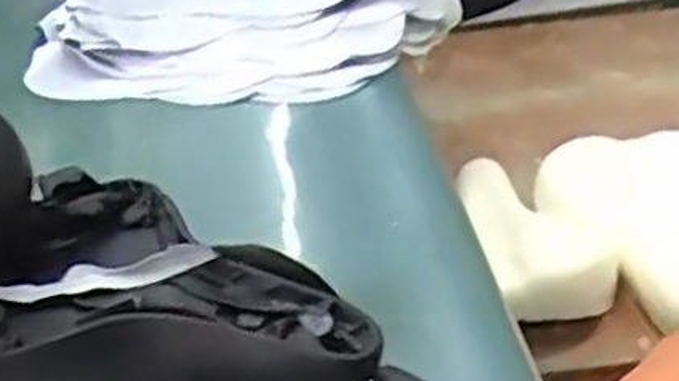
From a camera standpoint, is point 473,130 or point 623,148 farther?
point 473,130

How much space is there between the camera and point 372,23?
98.9cm

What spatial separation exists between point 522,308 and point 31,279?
432 mm

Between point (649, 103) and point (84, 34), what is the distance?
2.331ft

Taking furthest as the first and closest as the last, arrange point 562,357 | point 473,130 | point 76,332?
point 473,130 > point 562,357 > point 76,332

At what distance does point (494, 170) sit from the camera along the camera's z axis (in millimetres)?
1036

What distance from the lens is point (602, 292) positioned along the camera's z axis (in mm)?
886

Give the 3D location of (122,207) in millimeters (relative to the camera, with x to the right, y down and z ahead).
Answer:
(-128, 10, 586)

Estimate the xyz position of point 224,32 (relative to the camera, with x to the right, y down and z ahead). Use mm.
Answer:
(-109, -150, 947)

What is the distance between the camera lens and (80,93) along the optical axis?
36.74 inches

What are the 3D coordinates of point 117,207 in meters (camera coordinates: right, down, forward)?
(-0.131, 0.010, 0.586)

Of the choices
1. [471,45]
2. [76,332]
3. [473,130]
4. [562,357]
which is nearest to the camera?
[76,332]

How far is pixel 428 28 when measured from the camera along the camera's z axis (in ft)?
3.304

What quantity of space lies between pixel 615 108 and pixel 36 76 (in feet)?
2.283

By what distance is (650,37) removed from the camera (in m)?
1.610

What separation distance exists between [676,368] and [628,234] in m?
0.649

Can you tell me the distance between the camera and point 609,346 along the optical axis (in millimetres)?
891

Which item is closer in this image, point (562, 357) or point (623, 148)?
point (562, 357)

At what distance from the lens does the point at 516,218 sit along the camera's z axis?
0.960 metres

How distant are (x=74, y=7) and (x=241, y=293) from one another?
1.995 feet

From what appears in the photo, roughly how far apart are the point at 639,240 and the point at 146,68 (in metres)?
0.476

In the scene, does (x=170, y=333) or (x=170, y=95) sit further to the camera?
(x=170, y=95)

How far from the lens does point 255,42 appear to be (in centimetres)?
92.8
